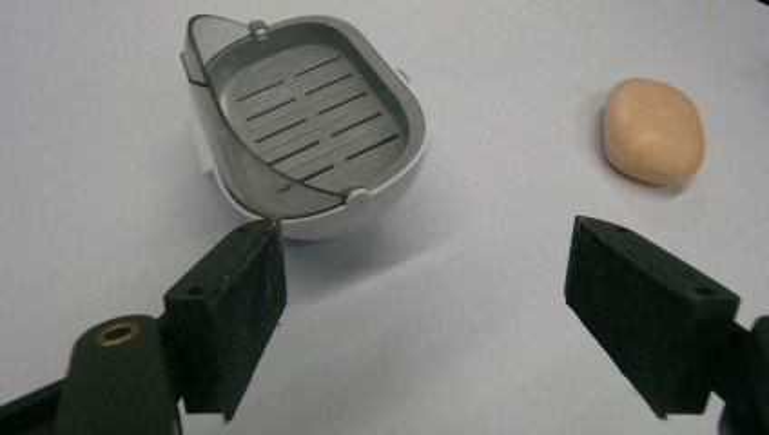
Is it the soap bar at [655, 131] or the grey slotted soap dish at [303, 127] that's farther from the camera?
the soap bar
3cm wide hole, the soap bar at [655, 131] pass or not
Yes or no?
no
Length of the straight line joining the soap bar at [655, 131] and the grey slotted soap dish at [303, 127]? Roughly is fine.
approximately 20cm
